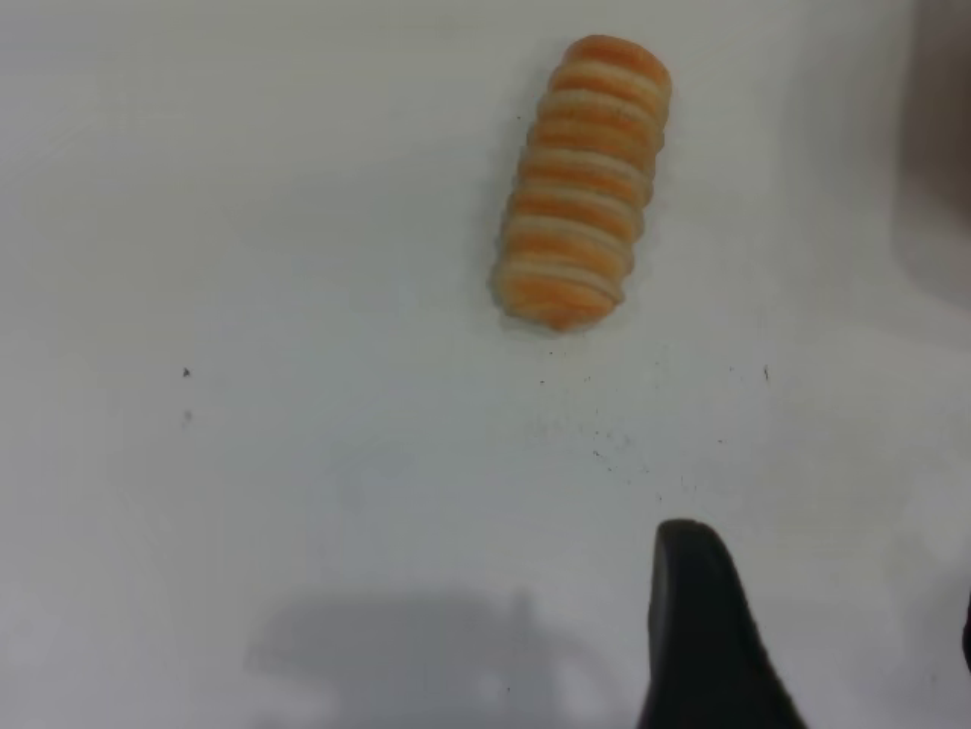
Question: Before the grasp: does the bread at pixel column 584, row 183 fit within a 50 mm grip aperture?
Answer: No

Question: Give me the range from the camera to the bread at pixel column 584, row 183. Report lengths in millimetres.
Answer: 426 mm

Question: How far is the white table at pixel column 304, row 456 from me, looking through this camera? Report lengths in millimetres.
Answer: 425 mm

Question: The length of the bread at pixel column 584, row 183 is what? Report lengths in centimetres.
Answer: 14.5 cm

